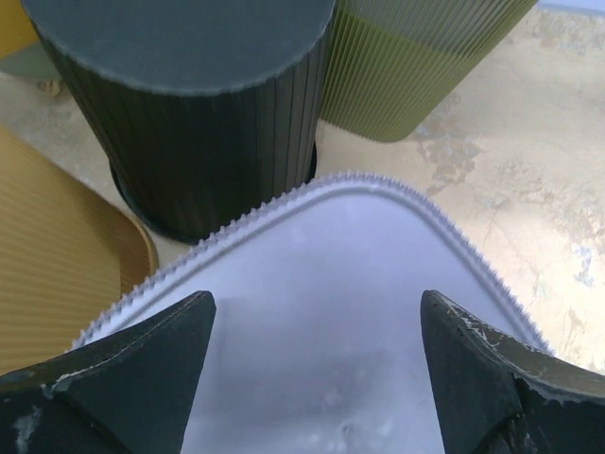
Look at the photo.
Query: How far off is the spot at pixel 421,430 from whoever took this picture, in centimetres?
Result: About 17.0 centimetres.
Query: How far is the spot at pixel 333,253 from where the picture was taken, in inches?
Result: About 7.3 inches.
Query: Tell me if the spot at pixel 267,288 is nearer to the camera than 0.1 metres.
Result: No.
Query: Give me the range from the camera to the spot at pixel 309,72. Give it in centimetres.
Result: About 26.7 centimetres.
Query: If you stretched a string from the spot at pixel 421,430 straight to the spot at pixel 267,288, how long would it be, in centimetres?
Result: About 9.0 centimetres.
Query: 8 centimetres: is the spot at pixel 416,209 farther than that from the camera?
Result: Yes.
